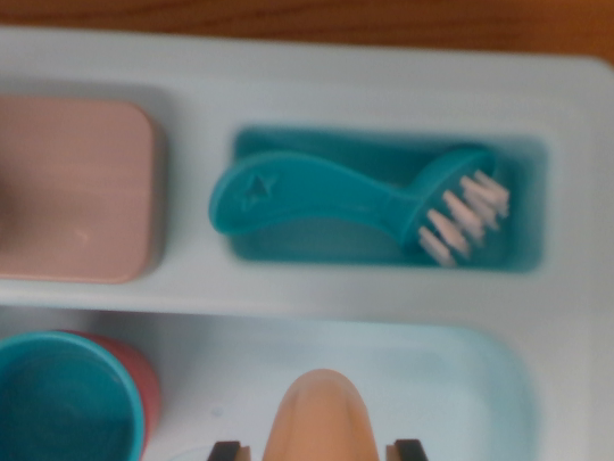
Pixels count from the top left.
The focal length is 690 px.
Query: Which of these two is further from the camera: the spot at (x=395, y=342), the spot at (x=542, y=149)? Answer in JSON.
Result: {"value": "spot at (x=395, y=342)"}
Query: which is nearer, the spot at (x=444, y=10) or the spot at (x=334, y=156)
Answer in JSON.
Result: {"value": "spot at (x=334, y=156)"}
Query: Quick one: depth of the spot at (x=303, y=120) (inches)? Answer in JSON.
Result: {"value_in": 8.1}
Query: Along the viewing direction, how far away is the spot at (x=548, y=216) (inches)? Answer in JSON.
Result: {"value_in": 7.9}
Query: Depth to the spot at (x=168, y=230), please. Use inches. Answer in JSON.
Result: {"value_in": 8.0}
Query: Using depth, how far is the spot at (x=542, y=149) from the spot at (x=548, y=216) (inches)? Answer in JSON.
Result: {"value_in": 0.8}
